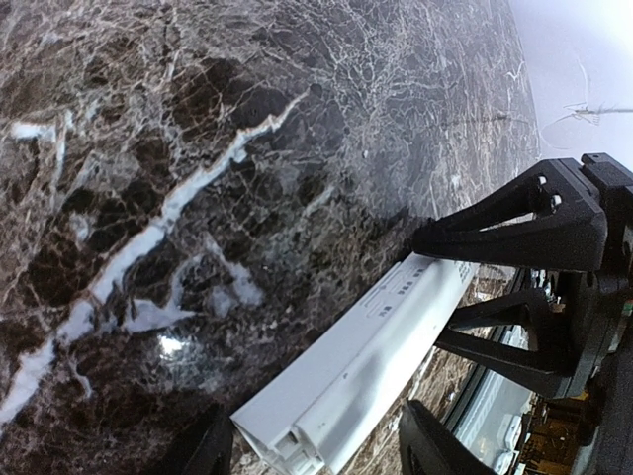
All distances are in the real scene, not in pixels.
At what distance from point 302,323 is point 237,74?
8.5 cm

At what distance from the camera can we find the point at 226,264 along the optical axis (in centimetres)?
9.5

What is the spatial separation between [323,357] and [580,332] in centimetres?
11.1

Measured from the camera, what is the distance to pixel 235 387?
9.9 cm

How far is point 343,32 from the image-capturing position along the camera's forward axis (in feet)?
0.41

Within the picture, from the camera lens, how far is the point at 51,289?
0.06 metres

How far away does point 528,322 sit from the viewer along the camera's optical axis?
0.492 feet

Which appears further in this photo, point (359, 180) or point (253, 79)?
point (359, 180)

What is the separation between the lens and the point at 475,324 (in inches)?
6.45

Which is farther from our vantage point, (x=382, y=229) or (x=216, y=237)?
(x=382, y=229)

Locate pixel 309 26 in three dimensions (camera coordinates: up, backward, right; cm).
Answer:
(8.0, -11.1, 0.0)

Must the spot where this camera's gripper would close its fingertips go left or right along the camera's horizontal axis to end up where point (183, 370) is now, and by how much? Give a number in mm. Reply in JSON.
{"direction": "left", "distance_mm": 38}

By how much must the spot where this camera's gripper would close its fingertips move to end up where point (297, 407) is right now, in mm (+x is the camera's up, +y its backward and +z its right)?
(5, 1, -6)

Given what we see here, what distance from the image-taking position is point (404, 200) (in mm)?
159

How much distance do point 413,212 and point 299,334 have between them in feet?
0.29

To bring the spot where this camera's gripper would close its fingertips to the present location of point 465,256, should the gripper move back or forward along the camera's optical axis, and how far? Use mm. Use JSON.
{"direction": "forward", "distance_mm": 32}

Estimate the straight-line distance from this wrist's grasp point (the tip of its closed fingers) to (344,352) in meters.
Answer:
0.03

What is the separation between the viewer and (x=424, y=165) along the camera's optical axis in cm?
17.3

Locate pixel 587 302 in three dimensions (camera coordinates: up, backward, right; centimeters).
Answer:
(-2.6, -10.3, 11.3)

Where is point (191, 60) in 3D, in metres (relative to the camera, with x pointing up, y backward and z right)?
(0.050, -0.082, -0.033)

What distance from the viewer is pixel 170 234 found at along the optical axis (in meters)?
0.08

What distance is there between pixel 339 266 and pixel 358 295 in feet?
0.06

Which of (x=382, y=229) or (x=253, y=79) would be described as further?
(x=382, y=229)

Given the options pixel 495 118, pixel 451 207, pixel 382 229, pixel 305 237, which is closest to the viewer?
pixel 305 237

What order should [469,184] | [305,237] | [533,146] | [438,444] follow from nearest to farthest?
[438,444] → [305,237] → [469,184] → [533,146]

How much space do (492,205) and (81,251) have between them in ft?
0.50

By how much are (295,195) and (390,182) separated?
0.190 ft
